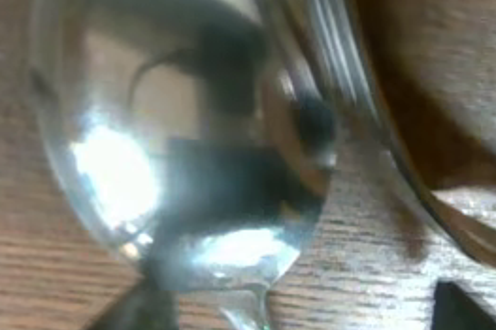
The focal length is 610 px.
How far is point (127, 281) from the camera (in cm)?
10.9
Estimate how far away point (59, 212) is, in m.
0.104
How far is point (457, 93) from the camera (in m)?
0.095
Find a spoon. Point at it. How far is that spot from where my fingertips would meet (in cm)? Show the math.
Where the fingertips would meet: pixel (292, 309), depth ~ 9.5 cm
Spoon: pixel (183, 115), depth ~ 8.7 cm
Ahead = object depth - fingertip depth = 8.7 - 9.5 = -0.8 cm
Right of the fingertips ~ -1.6 cm
Down from the fingertips ~ -3.0 cm
Straight-line distance = sqrt(ahead**2 + right**2 + down**2) = sqrt((-0.8)**2 + (-1.6)**2 + (-3.0)**2) = 3.5 cm
